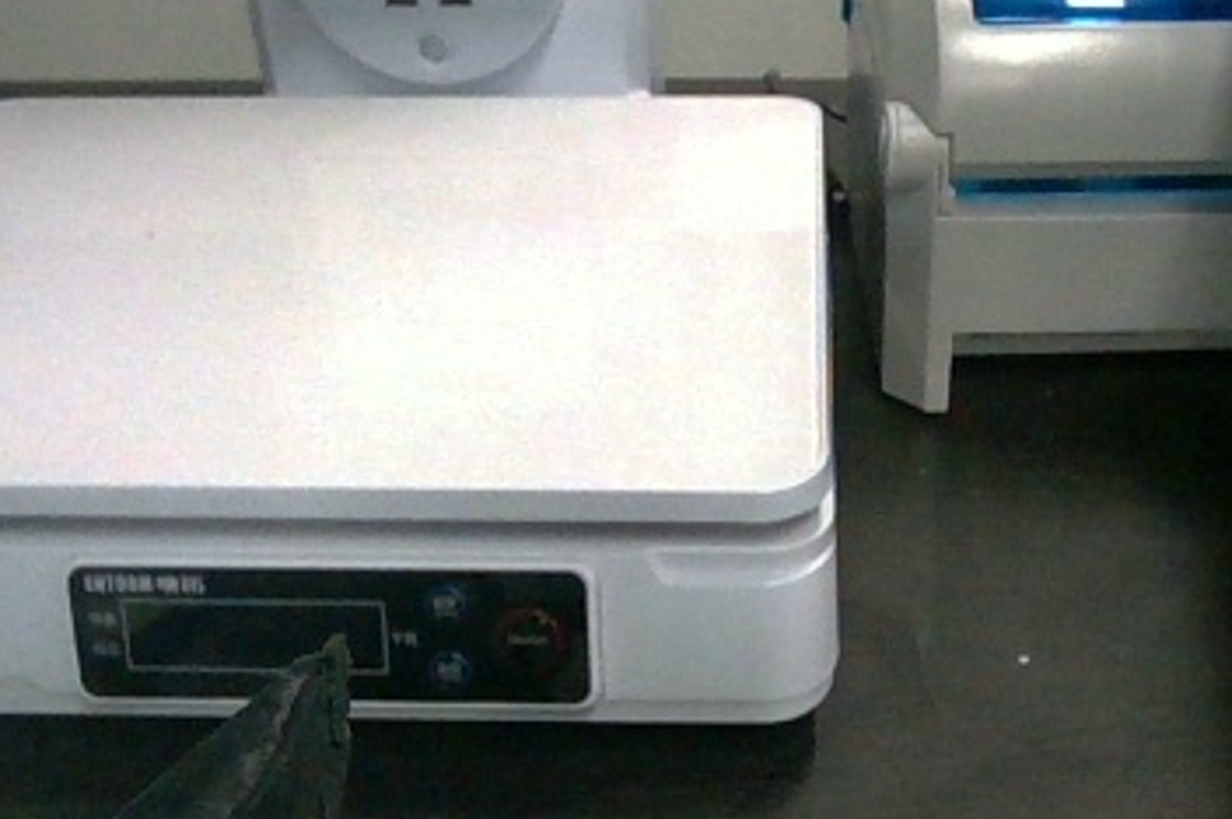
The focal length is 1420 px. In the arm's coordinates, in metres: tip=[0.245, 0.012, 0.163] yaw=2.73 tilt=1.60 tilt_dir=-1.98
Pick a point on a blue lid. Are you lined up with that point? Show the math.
Blue lid: pixel (1121, 117)
Spot straight below the gripper: below the image
Gap right in the image ≈ 0.103 m
Gap up in the image ≈ 0.387 m
Image right, in the arm's axes = (cos(yaw), sin(yaw)) = (cos(2.73), sin(2.73)) = (-0.916, 0.400)
Image up, in the arm's axes = (-sin(yaw), cos(yaw)) = (-0.400, -0.916)
Move = gap right × image right + gap up × image up = 0.103 × (-0.916, 0.400) + 0.387 × (-0.400, -0.916) = (-0.249, -0.313) m
New position = tip + move = (0.245, 0.012) + (-0.249, -0.313) = (-0.004, -0.301) m
Length of the move = √((-0.249)² + (-0.313)²) = 0.400 m
Lined up (within 0.02 m)? 0.400 ≥ 0.02, so no
